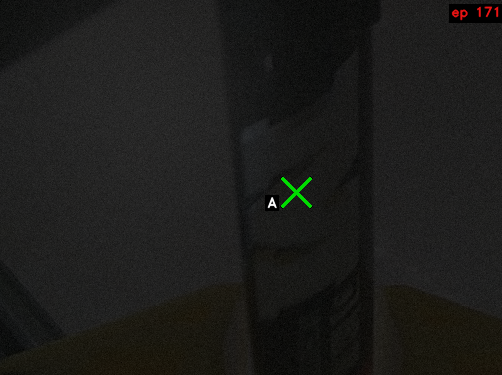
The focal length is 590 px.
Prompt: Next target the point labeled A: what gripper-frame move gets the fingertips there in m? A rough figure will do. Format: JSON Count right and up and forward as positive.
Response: {"right_m": 0.00, "up_m": 0.03, "forward_m": -0.02}

